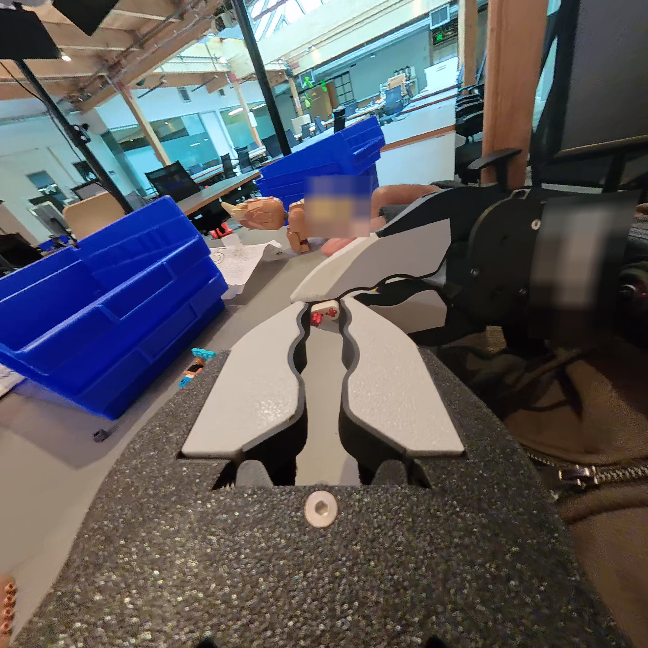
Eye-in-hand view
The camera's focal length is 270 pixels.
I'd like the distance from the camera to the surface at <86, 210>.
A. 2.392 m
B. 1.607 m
B.
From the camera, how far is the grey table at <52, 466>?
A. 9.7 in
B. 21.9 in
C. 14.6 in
A.
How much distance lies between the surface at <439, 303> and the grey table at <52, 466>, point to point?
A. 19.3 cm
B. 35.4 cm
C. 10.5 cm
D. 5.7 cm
B.
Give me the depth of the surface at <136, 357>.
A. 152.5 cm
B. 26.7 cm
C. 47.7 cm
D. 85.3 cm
B.
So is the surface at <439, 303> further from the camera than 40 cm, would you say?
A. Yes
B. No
B.
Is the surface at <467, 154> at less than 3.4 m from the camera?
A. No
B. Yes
B.
